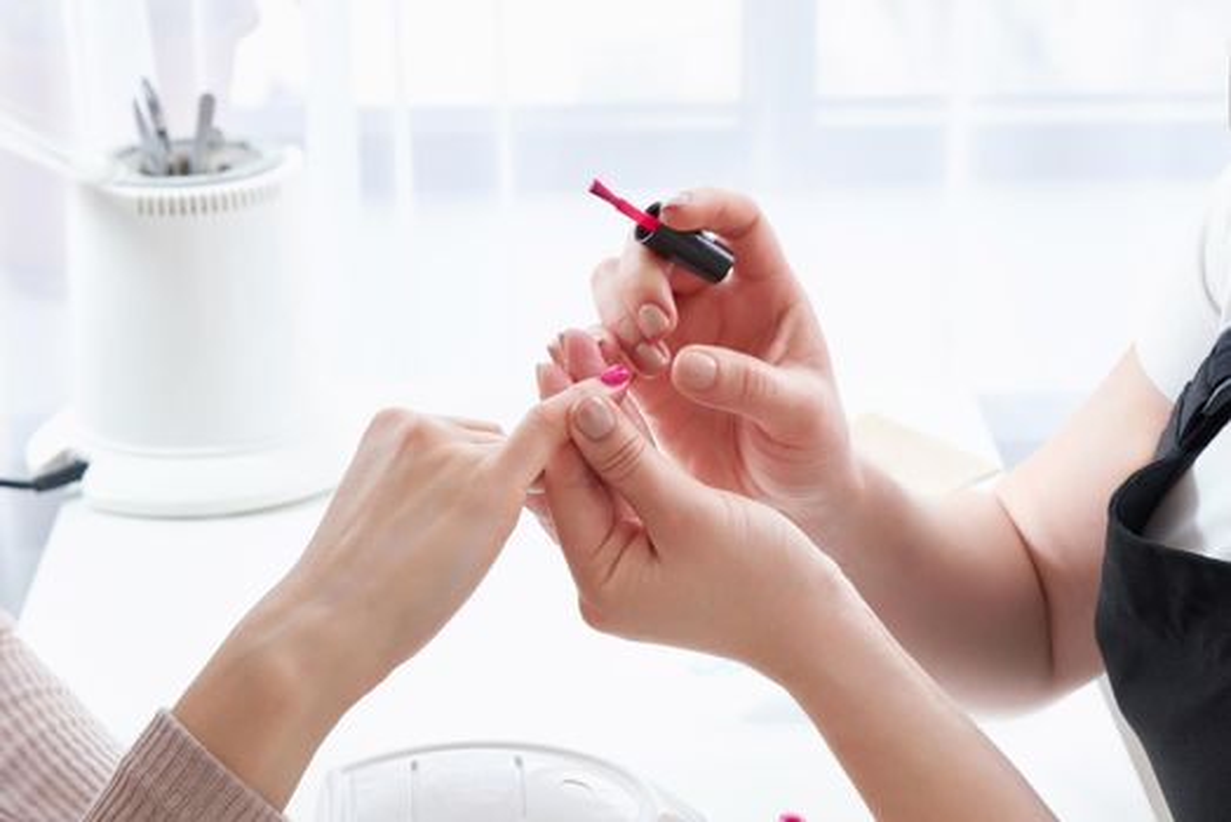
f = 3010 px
Find the true width of the black bottle cap seen at (687, 250). Answer in a sentence.
The black bottle cap seen at (687, 250) measures 0.5 in across.
Figure out the length of the black bottle cap seen at (687, 250). Answer in a sentence.
The real-world length of the black bottle cap seen at (687, 250) comes to approximately 1.4 in.
Report the depth value at the black bottle cap seen at (687, 250). Answer in a sentence.
The camera sees the black bottle cap seen at (687, 250) at a depth of 42.7 in.
Straight-line distance, the white ceramic tool holder seen at (193, 341) to the black bottle cap seen at (687, 250)? Answer in a sentence.
In the real scene, the white ceramic tool holder seen at (193, 341) and the black bottle cap seen at (687, 250) are separated by 11.0 in, point to point.
Longest visible extent of the white ceramic tool holder seen at (193, 341)? Answer in a sentence.
The true length of the white ceramic tool holder seen at (193, 341), not its pixel size, is 5.7 in.
